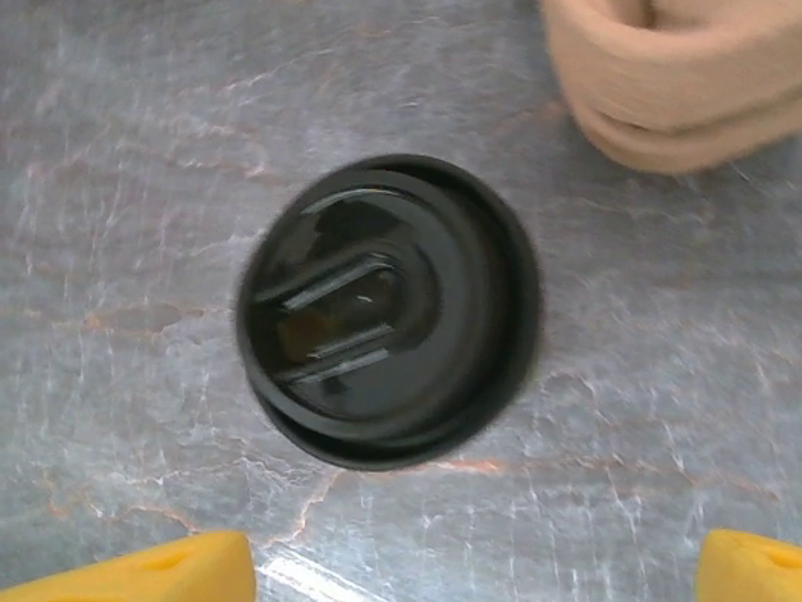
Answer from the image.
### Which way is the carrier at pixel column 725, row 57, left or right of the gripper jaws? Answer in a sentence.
The carrier at pixel column 725, row 57 lies to the gripper's right.

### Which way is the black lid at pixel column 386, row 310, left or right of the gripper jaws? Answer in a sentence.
The black lid at pixel column 386, row 310 lies to the gripper's left.

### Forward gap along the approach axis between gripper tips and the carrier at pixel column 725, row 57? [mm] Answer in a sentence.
Counting only the direction the gripper points, the carrier at pixel column 725, row 57 is ahead of the jaw tips by 103 millimeters.

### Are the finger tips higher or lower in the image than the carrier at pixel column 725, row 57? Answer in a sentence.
In the image, the finger tips appear lower than the carrier at pixel column 725, row 57.

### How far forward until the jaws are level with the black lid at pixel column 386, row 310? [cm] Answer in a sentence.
The along-axis distance from the fingertips to the black lid at pixel column 386, row 310 works out to 7 centimeters.

